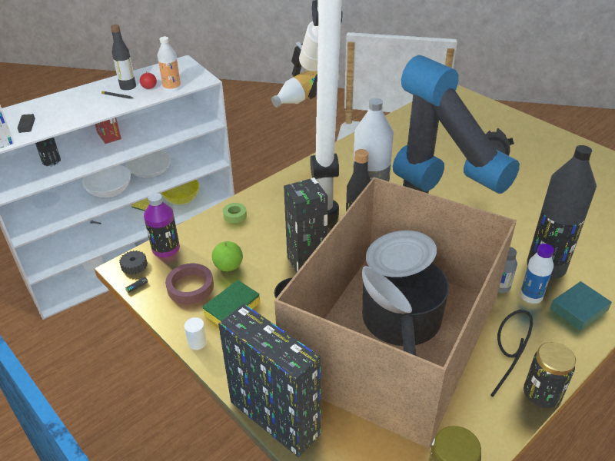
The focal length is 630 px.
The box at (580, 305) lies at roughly 4.3 ft from the camera.
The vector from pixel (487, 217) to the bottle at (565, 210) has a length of 0.6 ft.
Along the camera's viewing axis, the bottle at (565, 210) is 4.2 ft out.
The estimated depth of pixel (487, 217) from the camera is 4.1 ft.
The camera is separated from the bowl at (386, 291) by 4.1 ft.
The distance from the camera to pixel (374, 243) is 4.3 ft.
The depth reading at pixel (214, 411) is 7.1 ft.
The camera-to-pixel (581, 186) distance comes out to 4.1 ft.
